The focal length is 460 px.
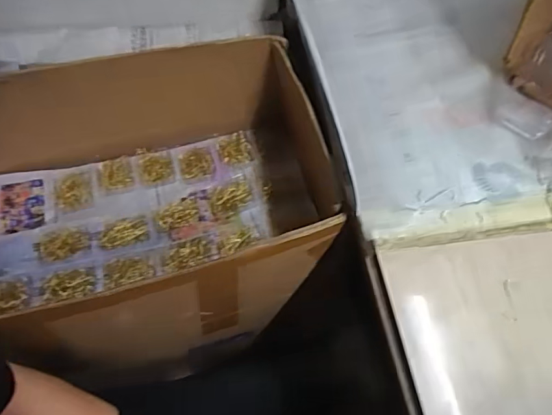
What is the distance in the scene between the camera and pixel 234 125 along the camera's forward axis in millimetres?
777

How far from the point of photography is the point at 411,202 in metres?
0.49

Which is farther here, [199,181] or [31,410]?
[199,181]

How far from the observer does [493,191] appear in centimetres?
49.8

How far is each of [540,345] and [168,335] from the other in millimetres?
430

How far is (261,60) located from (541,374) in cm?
52.2

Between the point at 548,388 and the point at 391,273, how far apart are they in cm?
16.0

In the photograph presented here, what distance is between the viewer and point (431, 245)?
1.531 feet

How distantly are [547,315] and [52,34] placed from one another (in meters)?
0.76

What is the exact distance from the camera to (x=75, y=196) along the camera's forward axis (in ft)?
2.41

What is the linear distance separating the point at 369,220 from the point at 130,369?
0.45 meters

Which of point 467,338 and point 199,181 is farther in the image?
point 199,181

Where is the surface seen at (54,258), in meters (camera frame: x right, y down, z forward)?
(-0.323, 0.075, 0.674)

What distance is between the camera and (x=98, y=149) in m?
0.76

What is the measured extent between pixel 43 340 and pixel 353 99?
0.45 m

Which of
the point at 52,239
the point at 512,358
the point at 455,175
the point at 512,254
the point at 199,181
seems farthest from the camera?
the point at 199,181

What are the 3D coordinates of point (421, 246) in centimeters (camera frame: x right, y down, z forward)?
(14.7, 3.9, 46.6)

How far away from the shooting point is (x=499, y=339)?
0.41 m

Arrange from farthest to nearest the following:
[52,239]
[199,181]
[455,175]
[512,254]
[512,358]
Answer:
[199,181] → [52,239] → [455,175] → [512,254] → [512,358]

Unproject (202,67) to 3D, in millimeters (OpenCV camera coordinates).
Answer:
(-107, -204, 673)

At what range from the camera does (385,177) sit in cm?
51.0

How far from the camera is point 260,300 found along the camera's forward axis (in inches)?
24.11

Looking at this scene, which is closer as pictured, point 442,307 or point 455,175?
point 442,307
